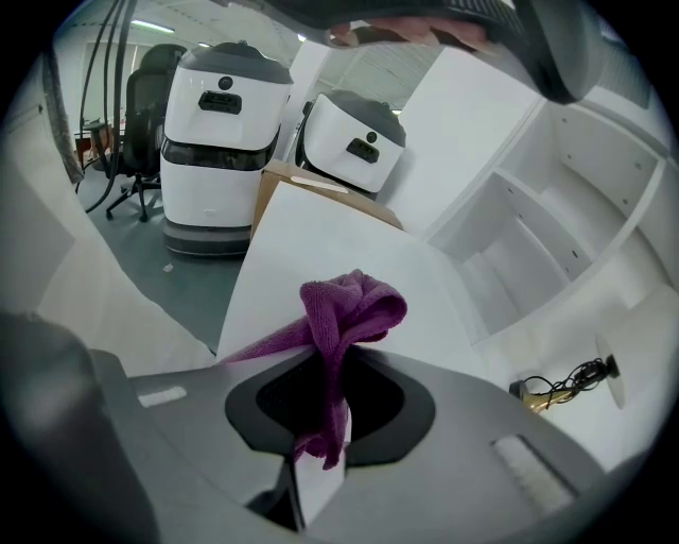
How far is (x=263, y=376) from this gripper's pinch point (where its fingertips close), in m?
0.053

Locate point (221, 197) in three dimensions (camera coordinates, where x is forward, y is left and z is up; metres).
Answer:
(0.625, 0.546, 0.328)

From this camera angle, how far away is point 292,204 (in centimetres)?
23.7

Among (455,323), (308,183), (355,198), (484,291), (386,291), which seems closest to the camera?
(386,291)

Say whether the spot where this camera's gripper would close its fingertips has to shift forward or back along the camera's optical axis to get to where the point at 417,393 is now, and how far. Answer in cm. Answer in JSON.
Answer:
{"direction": "back", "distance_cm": 5.6}

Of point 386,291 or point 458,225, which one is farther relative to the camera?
point 458,225

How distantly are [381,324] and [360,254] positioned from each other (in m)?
0.152

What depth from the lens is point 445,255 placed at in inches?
15.66

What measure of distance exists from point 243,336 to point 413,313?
0.207m

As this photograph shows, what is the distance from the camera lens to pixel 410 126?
0.878 meters

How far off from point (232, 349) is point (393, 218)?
0.727 metres

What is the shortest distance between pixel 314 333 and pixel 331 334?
0.010m

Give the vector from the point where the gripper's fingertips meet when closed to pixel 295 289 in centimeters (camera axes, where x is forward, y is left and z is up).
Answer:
(4.9, 3.5, 3.0)

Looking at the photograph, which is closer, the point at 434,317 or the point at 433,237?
the point at 434,317

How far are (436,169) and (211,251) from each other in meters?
1.261

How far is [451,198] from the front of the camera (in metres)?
0.555

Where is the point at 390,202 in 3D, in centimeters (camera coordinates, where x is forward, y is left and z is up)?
(94.5, -33.7, 40.5)

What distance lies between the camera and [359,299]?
0.328ft

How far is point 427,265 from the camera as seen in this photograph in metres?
0.321

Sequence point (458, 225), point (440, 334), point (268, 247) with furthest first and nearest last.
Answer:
point (458, 225)
point (440, 334)
point (268, 247)

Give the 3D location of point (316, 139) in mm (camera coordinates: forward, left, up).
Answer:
(625, 95, 585)

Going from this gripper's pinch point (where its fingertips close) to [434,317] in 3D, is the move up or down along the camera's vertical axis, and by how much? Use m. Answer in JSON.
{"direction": "down", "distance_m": 0.027}

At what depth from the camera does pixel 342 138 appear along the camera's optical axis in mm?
611

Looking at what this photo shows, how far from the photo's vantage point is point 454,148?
0.547 meters

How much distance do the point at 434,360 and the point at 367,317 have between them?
159mm

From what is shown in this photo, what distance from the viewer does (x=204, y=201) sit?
23.44 inches
